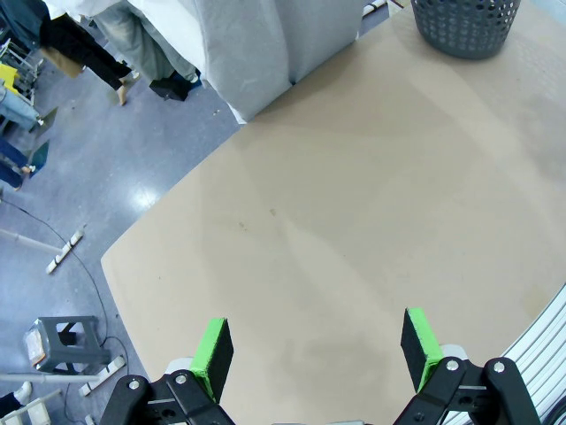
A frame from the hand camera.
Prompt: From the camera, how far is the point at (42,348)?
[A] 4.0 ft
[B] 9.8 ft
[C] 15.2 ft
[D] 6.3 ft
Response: [A]

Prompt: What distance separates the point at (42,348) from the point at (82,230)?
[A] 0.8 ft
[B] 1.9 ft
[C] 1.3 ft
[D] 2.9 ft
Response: [D]

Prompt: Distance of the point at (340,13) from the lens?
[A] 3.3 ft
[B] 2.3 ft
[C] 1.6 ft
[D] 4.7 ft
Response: [C]

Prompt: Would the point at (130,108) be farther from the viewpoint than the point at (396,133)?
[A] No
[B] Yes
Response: [B]

